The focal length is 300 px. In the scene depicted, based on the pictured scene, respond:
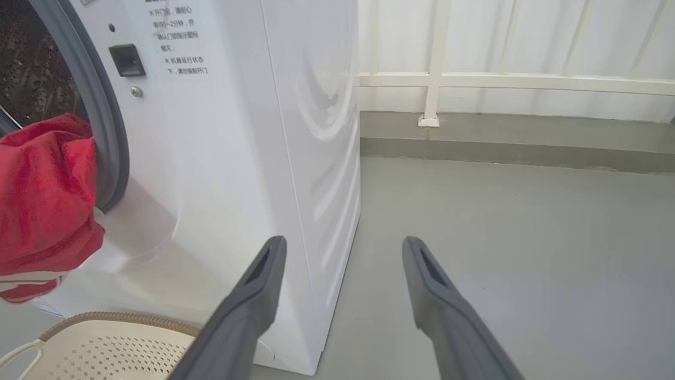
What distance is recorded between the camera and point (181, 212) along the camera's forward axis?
0.854 ft

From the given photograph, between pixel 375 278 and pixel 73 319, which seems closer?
pixel 73 319

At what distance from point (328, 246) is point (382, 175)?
51.0 cm

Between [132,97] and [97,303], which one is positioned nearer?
[132,97]

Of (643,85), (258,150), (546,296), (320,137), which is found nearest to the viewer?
(258,150)

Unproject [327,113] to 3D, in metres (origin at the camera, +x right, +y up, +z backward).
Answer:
(-0.012, 0.096, -0.368)

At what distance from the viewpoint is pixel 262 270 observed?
3.27 inches

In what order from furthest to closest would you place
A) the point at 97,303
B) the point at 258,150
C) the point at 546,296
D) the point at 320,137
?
the point at 546,296, the point at 97,303, the point at 320,137, the point at 258,150

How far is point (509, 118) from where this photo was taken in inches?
39.98

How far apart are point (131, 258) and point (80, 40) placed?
24.9 cm

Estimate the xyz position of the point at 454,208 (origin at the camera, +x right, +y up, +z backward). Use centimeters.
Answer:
(29.9, -4.8, -75.3)

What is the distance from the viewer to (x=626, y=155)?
31.84 inches

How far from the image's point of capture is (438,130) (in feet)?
3.159

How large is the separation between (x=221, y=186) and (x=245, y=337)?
7.10 inches

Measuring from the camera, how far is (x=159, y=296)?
0.370m

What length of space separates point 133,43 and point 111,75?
0.130 feet

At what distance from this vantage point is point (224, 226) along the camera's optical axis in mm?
257

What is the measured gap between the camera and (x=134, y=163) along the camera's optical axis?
0.264 meters

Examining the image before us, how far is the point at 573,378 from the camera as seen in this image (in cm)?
40.9

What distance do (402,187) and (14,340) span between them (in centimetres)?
91.9

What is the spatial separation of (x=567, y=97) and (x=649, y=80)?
20.3 centimetres

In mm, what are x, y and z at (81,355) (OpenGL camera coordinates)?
(-381, -246, -409)

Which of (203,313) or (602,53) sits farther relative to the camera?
(602,53)
